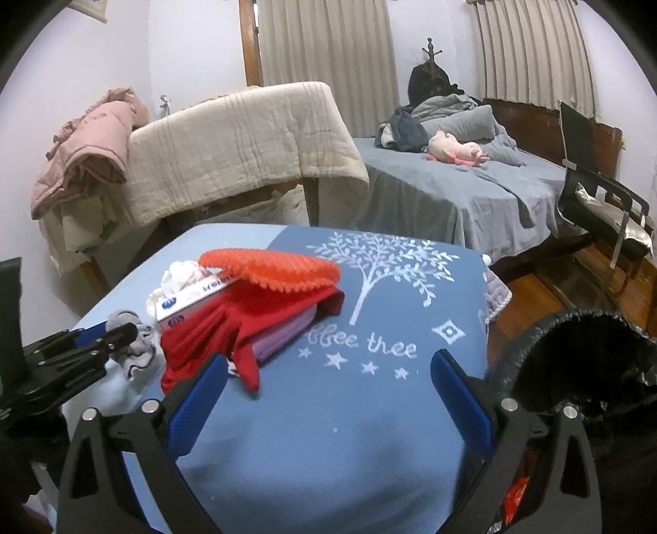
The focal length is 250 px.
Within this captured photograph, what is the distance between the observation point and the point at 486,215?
70.9 cm

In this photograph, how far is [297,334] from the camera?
0.797ft

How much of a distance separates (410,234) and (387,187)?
0.263 metres

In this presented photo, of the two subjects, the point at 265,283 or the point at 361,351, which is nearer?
the point at 265,283

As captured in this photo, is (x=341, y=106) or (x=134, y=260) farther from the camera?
(x=341, y=106)

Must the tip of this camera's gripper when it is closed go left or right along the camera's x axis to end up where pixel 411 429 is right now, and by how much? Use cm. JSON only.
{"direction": "right", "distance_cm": 5.9}

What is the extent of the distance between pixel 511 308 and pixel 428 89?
262.7 cm

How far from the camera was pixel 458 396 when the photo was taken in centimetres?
8.0

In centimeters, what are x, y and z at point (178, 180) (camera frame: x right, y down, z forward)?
(-40.0, -26.4, 54.6)

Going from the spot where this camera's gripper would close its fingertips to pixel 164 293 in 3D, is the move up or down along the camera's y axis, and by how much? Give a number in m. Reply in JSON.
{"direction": "up", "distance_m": 0.022}

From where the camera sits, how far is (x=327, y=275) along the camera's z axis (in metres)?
0.229

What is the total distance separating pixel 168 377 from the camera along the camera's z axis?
0.185 metres

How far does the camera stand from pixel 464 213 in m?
0.656

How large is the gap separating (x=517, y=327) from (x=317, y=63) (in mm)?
2737

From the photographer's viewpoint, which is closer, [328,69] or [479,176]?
[479,176]

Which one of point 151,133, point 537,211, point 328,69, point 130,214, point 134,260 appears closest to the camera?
point 151,133

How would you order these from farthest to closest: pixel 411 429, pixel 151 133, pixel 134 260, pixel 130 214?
pixel 134 260 > pixel 130 214 > pixel 151 133 > pixel 411 429

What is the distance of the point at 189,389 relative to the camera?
7.8cm

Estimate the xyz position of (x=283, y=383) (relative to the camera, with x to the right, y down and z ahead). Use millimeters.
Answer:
(-38, 86, 198)

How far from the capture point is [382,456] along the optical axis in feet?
0.458

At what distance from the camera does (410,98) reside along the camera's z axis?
2.304m

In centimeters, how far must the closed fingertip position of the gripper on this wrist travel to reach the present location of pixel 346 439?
8.1

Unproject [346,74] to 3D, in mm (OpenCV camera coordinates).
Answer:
(185, -2145, 1981)

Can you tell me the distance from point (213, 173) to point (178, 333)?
516 mm

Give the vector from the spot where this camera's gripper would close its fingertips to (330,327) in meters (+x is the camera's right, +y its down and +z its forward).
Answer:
(0.001, 0.010, 0.116)

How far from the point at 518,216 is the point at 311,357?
0.981 meters

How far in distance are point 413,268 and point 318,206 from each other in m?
0.480
